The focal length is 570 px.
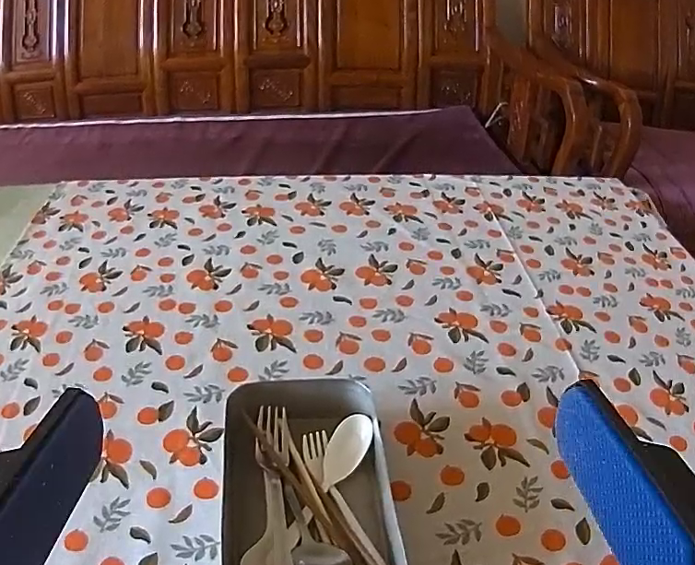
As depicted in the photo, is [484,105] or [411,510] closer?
[411,510]

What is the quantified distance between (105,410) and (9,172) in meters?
0.912

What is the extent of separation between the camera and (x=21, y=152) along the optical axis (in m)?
1.210

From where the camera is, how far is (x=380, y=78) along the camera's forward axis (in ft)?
4.717

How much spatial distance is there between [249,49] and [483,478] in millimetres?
1262

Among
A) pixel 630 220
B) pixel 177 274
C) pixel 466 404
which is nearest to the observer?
pixel 466 404

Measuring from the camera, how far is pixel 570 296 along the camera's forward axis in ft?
2.189

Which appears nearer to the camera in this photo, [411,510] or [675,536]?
[675,536]

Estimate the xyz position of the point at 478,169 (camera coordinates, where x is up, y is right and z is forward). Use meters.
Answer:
(0.243, 0.287, 1.195)

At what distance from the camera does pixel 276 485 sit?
16.76 inches

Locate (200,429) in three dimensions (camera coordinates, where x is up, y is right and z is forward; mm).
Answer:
(-135, -132, 491)

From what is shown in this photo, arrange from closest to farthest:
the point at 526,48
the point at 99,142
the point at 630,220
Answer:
the point at 630,220 → the point at 99,142 → the point at 526,48

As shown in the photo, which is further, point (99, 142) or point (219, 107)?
point (219, 107)

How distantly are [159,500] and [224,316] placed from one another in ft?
0.783

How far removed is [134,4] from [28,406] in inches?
47.81

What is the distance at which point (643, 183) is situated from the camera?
3.652 ft

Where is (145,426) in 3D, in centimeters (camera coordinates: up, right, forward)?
(-13.5, -18.4, 48.8)

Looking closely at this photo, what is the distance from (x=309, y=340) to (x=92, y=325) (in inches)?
9.61

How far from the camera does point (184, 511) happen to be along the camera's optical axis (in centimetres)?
42.1

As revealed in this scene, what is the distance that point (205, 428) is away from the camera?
0.493 m

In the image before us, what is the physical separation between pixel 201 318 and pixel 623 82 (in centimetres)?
145.6

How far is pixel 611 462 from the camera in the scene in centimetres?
9.4

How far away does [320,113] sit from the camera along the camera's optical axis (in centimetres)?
146.4
